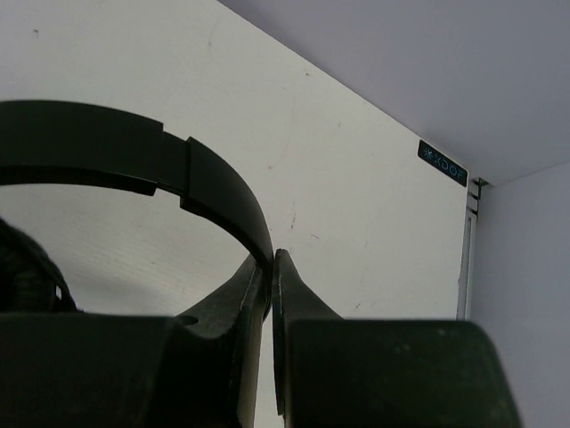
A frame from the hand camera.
Query: Pixel [458, 257] is how far from the camera?
Result: 51.8 centimetres or so.
Query: How far into the scene is pixel [183, 176], counting from the camera?
Result: About 9.0 centimetres from the camera.
Query: Looking at this photo, what's the depth of pixel [94, 226]?
Result: I'd say 31.5 centimetres.
Query: Pixel [329, 56] to pixel [266, 264], how far?
Result: The distance is about 42.6 centimetres.
